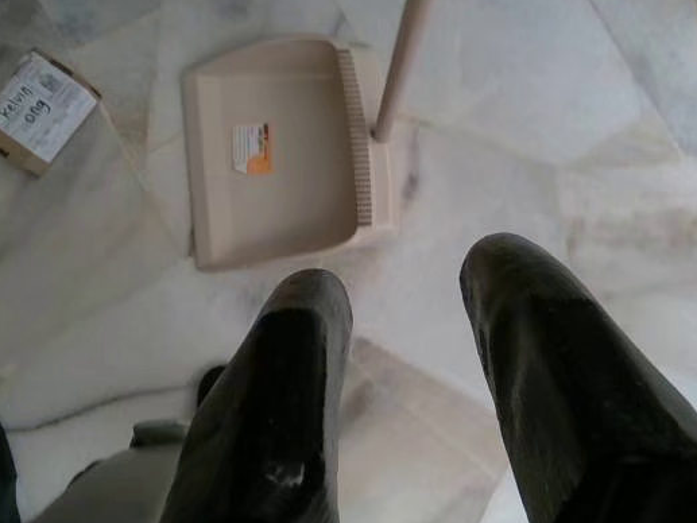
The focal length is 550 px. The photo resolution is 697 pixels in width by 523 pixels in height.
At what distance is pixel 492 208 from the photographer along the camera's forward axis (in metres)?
0.696

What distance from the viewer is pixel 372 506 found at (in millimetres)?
648

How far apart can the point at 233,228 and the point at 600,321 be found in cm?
60.1

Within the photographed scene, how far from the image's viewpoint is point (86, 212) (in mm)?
643

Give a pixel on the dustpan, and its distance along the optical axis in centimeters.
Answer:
[274, 154], 65.3 centimeters

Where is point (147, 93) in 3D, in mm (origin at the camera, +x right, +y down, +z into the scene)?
(-247, -207, 660)

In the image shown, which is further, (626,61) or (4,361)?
(626,61)

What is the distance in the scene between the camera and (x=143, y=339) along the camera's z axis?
637mm

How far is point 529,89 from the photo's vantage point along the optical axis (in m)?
0.714

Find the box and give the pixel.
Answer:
(34, 112)

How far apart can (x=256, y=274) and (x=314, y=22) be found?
1.078 feet

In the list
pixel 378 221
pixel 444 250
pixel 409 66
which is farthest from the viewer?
pixel 444 250

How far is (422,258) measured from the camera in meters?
0.678

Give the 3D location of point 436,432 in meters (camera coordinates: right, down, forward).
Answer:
(0.106, 0.205, 0.662)

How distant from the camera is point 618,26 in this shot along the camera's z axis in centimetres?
73.6

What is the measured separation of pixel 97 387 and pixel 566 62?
0.719 m

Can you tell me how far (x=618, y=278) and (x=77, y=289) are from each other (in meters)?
0.673

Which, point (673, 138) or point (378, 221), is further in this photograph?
point (673, 138)

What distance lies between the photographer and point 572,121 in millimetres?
719
